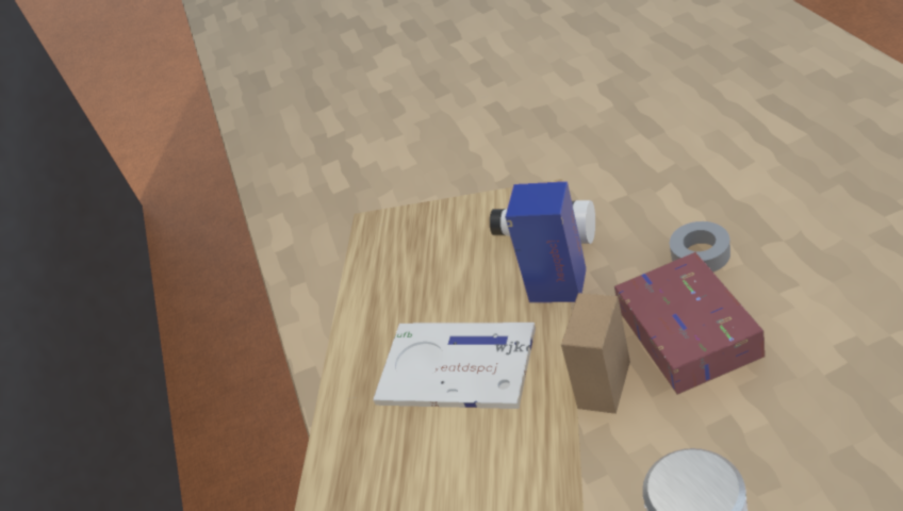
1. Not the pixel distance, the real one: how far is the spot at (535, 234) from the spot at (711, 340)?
19 cm
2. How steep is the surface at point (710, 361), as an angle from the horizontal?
90°
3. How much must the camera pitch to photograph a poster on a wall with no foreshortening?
40°
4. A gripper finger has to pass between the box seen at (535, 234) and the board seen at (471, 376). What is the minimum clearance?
3 cm
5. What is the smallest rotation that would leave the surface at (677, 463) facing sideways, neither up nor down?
90°
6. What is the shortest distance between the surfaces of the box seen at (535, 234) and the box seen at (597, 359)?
7 cm
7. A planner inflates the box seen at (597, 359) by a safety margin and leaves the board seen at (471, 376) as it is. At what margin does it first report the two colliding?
5 cm
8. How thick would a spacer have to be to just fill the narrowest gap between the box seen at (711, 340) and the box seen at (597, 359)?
2 cm
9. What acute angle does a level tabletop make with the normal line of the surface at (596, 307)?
90°
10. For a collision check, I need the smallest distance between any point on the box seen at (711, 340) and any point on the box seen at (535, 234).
4 cm
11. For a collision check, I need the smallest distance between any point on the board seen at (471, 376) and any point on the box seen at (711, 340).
8 cm
